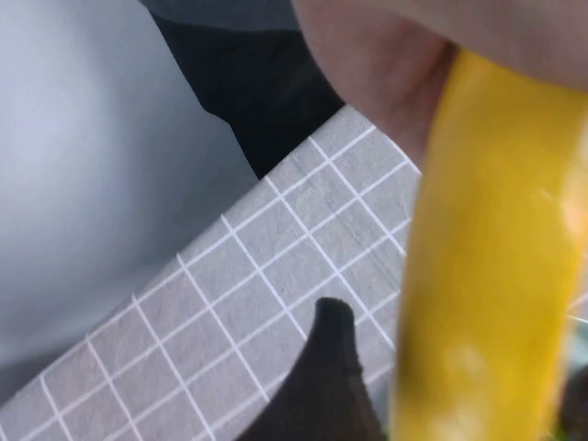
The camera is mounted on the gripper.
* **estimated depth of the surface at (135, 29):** 57 cm
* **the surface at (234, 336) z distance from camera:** 43 cm
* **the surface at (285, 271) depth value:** 44 cm
